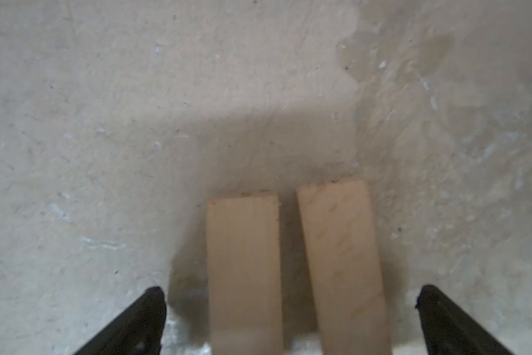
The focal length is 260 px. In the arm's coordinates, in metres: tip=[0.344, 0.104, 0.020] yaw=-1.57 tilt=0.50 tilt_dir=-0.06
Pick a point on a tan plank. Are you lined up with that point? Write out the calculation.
Tan plank: at (335, 208)
Where the gripper would land: (287, 303)
Offset right in the image ≈ 0.017 m
Offset up in the image ≈ 0.033 m
Image right, in the arm's axes = (cos(yaw), sin(yaw)) = (cos(-1.57), sin(-1.57)) = (0.001, -1.000)
Image up, in the arm's axes = (-sin(yaw), cos(yaw)) = (1.000, 0.001)
Move = offset right · image right + offset up · image up = 0.017 · (0.001, -1.000) + 0.033 · (1.000, 0.001) = (0.033, -0.017) m
Goal = tip + move = (0.344, 0.104) + (0.033, -0.017) = (0.377, 0.087) m
Length of the move = √(0.033² + (-0.017)²) = 0.037 m
Lined up (within 0.02 m)? 0.037 ≥ 0.02, so no
